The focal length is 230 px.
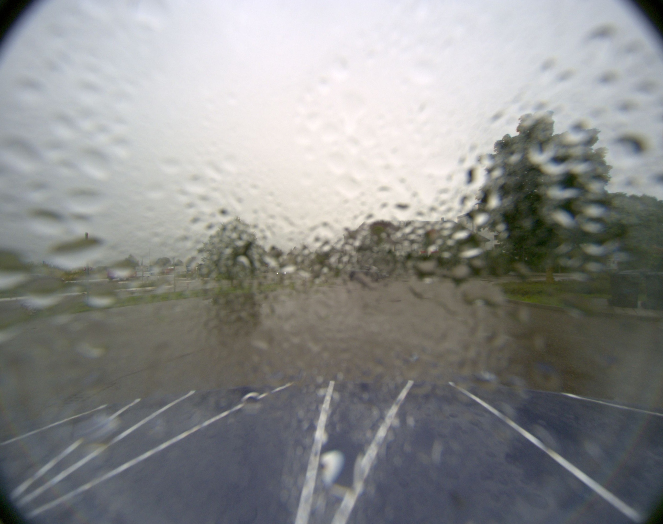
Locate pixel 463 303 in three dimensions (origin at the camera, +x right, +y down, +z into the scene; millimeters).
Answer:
(4902, 1456, 8767)

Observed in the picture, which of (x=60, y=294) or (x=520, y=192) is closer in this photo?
(x=520, y=192)

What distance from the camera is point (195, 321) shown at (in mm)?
7023

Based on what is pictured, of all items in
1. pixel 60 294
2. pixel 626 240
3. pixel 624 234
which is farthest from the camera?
pixel 60 294

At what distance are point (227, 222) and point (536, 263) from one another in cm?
1895

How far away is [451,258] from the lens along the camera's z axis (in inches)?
1227

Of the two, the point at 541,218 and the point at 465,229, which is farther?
the point at 465,229

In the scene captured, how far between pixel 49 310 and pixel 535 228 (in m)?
17.6

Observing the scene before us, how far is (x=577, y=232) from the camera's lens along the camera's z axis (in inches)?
333

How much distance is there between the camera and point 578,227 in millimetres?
8267

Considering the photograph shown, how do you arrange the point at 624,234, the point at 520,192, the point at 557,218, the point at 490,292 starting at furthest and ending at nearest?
the point at 624,234, the point at 490,292, the point at 520,192, the point at 557,218

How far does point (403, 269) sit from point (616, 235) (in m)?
19.6

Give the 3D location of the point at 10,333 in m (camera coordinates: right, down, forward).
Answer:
(-8.33, 1.77, 6.02)

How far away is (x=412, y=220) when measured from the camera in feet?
192

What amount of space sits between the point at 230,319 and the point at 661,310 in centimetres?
1118

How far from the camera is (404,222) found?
59.7 m

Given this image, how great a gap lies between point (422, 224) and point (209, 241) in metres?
53.5

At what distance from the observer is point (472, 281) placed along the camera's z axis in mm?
30375

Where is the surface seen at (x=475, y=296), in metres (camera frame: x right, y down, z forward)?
(6.41, 1.43, 10.43)

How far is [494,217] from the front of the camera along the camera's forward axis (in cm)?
1064

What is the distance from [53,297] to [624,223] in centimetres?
4363

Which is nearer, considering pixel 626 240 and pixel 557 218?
pixel 557 218

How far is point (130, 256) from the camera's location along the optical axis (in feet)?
240
